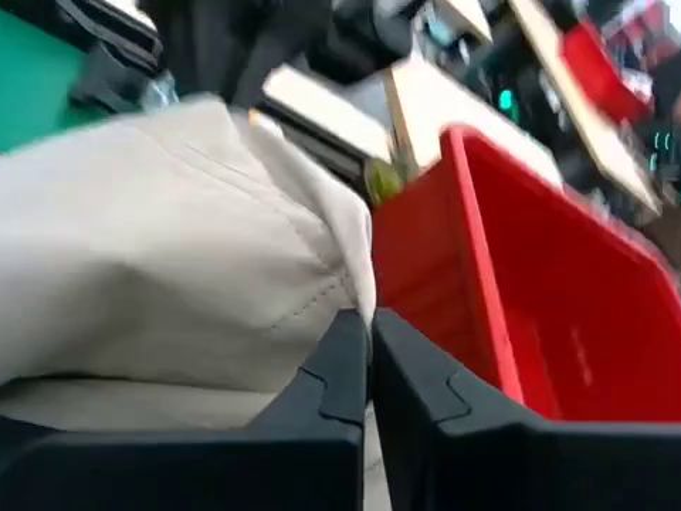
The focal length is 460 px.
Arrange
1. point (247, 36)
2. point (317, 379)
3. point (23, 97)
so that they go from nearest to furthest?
point (317, 379), point (247, 36), point (23, 97)

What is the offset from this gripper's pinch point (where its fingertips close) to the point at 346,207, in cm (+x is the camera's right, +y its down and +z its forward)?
(-0.3, -3.2, 2.0)

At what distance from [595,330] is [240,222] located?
710 millimetres

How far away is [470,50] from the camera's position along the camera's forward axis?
134.39 inches

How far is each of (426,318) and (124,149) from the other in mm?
325

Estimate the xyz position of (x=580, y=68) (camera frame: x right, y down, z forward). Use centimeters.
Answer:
(148.0, -115.0, 290.6)

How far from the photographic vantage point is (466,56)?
343.8 centimetres

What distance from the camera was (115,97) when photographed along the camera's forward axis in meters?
0.446

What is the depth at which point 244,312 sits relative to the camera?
126mm

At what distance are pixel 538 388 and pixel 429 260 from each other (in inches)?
14.44

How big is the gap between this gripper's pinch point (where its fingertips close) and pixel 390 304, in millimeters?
379

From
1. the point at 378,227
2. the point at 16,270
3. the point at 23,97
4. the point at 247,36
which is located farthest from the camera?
the point at 378,227

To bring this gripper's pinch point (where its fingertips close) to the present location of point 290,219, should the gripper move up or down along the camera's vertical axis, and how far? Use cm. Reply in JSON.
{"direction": "up", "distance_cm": 2.9}

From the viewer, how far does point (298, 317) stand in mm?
126

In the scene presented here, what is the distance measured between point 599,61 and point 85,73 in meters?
3.147

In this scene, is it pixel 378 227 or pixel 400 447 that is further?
pixel 378 227

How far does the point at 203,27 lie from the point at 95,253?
135mm

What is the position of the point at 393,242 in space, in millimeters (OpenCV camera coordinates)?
(58, -15, 511)

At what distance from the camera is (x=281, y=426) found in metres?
0.056

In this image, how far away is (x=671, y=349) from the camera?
0.618 meters

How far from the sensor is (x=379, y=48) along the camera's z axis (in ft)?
0.787

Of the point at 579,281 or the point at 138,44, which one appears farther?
the point at 579,281

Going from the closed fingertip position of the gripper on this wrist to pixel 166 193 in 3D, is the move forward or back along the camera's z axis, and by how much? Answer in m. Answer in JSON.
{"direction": "forward", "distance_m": 0.029}

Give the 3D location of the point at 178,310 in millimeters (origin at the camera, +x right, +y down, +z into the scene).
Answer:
(-46, 15, 128)

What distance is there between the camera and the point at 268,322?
0.415ft

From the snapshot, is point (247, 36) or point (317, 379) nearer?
point (317, 379)

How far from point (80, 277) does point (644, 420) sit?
698 mm
